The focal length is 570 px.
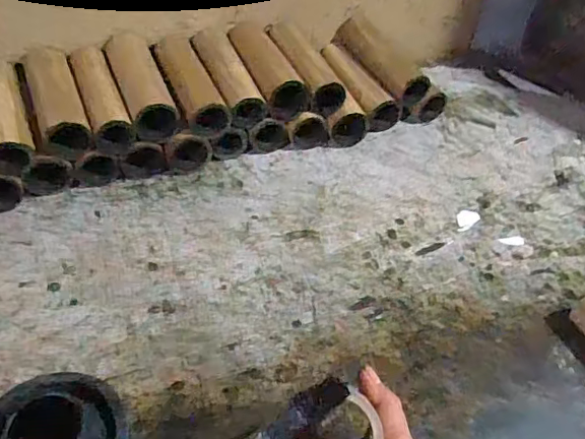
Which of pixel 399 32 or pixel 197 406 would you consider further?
pixel 399 32

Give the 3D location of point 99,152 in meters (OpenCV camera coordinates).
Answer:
(-0.228, -0.078, 0.667)

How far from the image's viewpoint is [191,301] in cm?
58.7

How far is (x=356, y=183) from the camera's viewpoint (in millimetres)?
736

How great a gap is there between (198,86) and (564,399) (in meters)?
0.542

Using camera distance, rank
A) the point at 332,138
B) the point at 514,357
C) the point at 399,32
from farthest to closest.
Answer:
the point at 399,32 > the point at 332,138 > the point at 514,357

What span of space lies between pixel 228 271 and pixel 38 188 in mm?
252

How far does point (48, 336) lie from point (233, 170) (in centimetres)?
30.7

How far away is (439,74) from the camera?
95.2 cm

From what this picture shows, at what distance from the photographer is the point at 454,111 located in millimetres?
864

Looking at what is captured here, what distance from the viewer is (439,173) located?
76.5 cm

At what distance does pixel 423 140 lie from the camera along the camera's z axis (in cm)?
81.0

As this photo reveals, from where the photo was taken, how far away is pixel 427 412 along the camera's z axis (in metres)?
0.522

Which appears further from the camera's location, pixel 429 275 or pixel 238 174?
pixel 238 174

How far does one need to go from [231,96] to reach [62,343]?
34.9 cm

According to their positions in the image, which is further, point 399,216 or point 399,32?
point 399,32

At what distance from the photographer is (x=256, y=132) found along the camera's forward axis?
73.8cm

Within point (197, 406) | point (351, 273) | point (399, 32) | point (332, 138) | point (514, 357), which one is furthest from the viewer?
point (399, 32)

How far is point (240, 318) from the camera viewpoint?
576mm

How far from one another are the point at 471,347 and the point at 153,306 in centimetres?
32.5

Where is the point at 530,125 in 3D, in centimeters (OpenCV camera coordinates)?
(35.8, -14.1, 85.1)

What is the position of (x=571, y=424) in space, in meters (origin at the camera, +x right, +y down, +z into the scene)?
(0.257, 0.189, 0.521)

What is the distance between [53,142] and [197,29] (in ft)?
0.930
